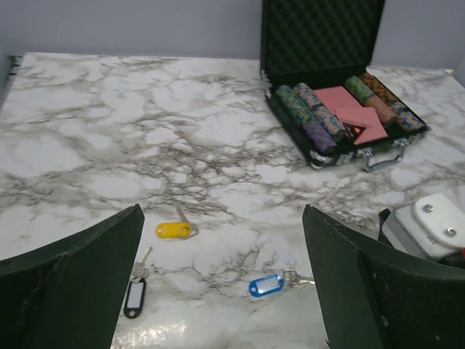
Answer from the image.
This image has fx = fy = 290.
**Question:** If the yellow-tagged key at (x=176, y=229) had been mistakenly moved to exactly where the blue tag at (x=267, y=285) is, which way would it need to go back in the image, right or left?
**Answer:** left

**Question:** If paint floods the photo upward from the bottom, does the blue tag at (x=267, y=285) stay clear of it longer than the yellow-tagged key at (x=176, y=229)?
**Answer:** no

